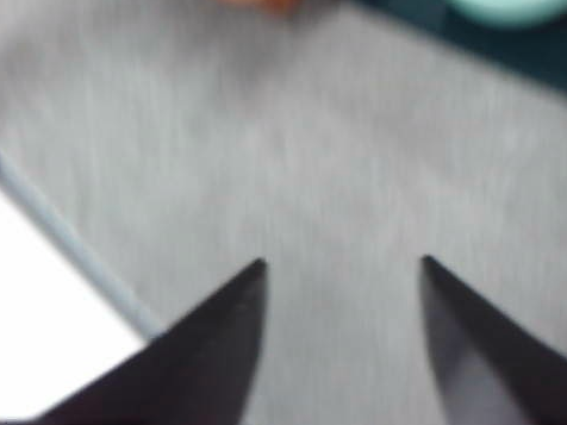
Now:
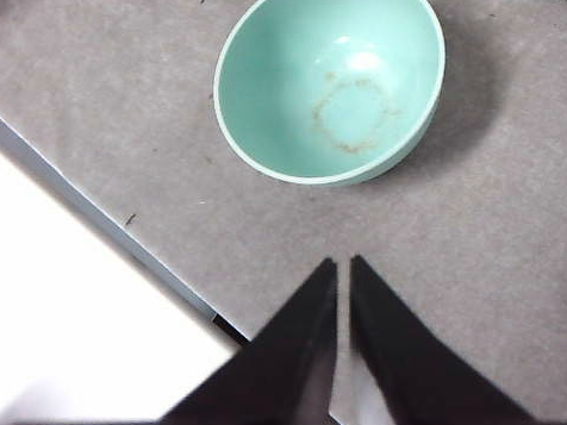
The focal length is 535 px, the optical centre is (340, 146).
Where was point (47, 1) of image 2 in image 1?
[76, 74]
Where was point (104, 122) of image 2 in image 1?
[122, 193]
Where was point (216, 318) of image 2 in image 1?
hidden
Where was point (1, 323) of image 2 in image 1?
[14, 387]
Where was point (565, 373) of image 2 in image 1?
out of view
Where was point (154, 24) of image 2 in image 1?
[174, 101]
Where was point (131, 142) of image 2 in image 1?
[146, 214]
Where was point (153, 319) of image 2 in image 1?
hidden
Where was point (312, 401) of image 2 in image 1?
on the gripper
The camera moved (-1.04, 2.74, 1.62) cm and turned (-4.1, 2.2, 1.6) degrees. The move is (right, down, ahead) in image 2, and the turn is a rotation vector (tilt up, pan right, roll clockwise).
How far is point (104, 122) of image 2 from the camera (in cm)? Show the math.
In image 1: (122, 193)
Lens distortion: small
Without the rotation = (122, 193) rotated by (4.1, -2.2, -1.6) degrees = (100, 161)
Shift in y = 161 - 122 = 39 px
Pixels from centre = 161 - 146 = 15 px
Depth = (focal length · move down - pixels from centre · move ahead) / shift = (535 · 2.74 - 15 · 1.62) / 39 = (1465.9 - 24.3) / 39 = 1441.6 / 39 = 37.0 cm
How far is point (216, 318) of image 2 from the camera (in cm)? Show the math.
In image 1: hidden, so can't triangulate
Depth ≈ 30.5 cm
